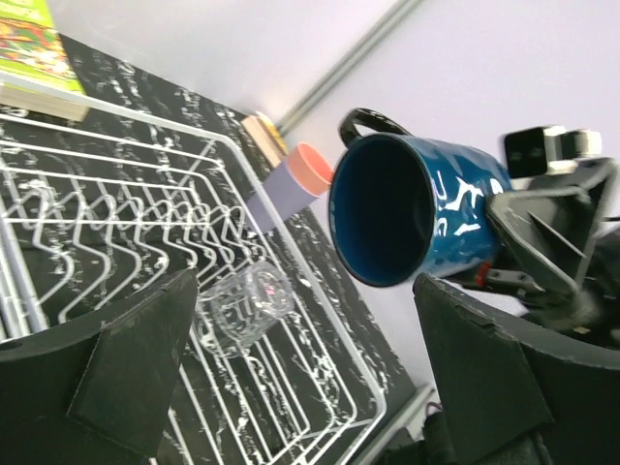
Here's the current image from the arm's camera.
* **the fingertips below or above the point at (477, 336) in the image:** above
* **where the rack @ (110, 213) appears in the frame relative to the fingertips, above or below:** above
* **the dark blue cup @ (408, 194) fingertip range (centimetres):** 14.4
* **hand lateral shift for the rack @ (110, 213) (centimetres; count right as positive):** -23.4
